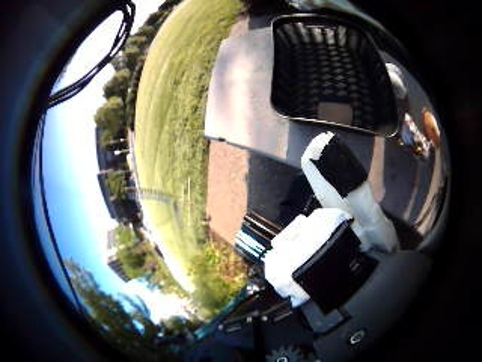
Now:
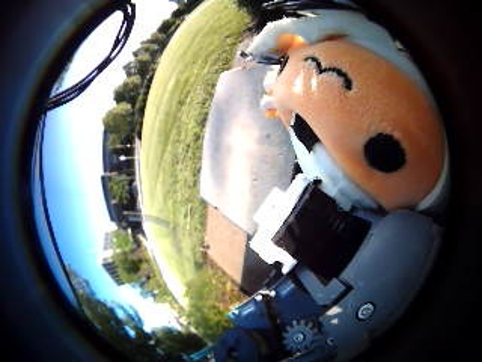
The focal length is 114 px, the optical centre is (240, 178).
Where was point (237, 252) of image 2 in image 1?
[238, 216]
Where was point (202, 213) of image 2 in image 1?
[202, 182]
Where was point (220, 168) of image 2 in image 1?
[224, 98]
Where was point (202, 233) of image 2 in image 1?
[203, 204]
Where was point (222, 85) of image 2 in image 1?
[223, 46]
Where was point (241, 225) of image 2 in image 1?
[244, 139]
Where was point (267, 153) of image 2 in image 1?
[260, 75]
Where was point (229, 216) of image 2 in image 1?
[232, 137]
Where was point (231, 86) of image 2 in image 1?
[230, 46]
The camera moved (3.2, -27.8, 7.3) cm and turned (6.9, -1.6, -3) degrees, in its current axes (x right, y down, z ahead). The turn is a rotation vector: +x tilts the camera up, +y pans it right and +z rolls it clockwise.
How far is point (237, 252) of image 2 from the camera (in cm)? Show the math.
In image 1: (238, 216)
Lens distortion: too large to triangulate
Estimated depth ≈ 128.9 cm
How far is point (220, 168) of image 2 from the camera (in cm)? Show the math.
In image 1: (224, 98)
Lens distortion: too large to triangulate
Estimated depth ≈ 43.5 cm
